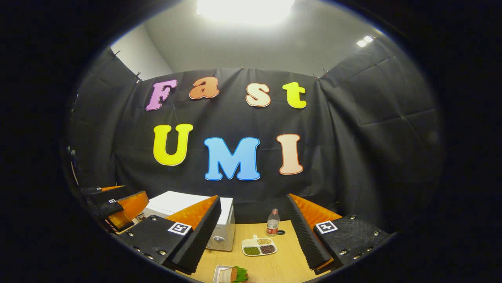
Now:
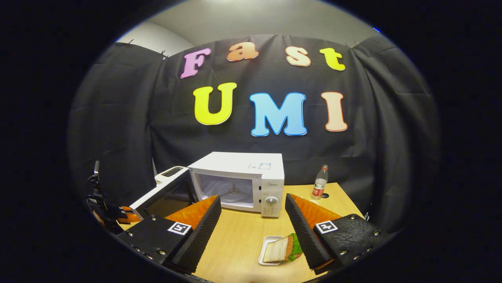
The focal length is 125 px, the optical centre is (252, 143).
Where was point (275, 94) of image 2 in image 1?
[229, 139]
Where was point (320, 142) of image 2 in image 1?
[274, 185]
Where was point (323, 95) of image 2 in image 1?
[278, 138]
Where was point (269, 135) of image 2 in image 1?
[222, 179]
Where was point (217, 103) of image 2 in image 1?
[174, 144]
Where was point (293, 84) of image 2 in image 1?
[248, 127]
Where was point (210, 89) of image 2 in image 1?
[169, 128]
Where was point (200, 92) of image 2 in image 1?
[160, 129]
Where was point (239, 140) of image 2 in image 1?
[194, 182]
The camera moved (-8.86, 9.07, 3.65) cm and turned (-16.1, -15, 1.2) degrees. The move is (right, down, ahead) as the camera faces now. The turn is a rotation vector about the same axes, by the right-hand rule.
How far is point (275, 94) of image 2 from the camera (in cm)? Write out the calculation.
In image 1: (229, 139)
Lens distortion: too large to triangulate
Depth by eye ≈ 69.8 cm
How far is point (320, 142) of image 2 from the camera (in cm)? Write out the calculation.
In image 1: (274, 185)
Lens distortion: too large to triangulate
Depth by eye ≈ 70.0 cm
